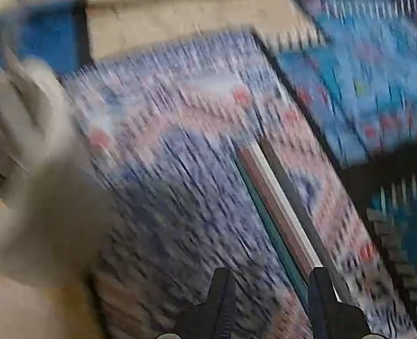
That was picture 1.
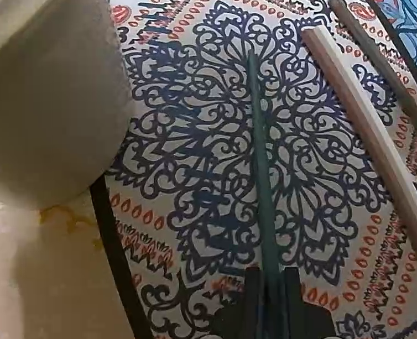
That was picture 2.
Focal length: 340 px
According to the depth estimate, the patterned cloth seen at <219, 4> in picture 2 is 17.1 centimetres from the camera.
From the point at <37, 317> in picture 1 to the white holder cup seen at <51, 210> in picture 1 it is 9.1 centimetres.
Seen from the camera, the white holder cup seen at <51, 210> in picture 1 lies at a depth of 12.7 centimetres.
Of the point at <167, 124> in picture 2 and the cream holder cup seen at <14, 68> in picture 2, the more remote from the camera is the point at <167, 124> in picture 2.
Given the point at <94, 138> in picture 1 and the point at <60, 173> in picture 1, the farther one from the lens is the point at <94, 138> in picture 1.
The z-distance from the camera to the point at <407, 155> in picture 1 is 22.4 centimetres.
